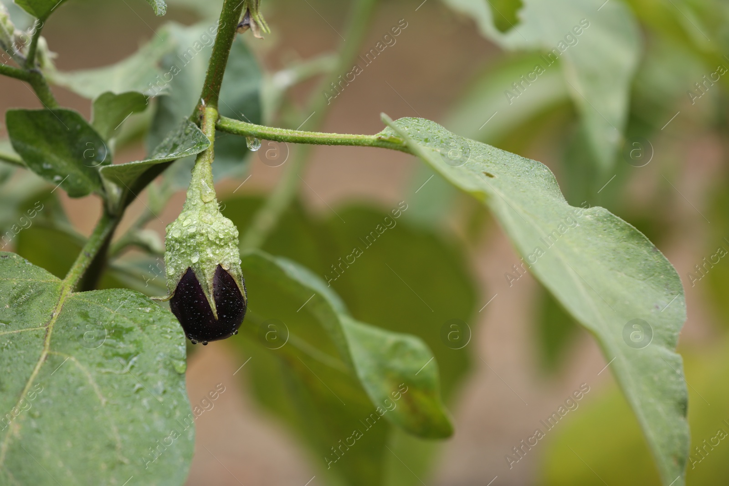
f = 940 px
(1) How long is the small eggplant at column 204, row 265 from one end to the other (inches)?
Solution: Approximately 2.0 in.
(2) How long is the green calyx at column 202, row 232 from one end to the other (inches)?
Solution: Approximately 2.3 in.
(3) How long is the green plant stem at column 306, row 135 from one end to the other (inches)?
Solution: Approximately 2.2 in.
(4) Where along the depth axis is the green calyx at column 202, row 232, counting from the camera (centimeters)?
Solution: The green calyx at column 202, row 232 sits about 26.7 cm away.
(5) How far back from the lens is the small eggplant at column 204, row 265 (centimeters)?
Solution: Roughly 26.7 cm.
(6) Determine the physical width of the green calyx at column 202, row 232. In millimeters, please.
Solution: I'd put it at 20 mm.
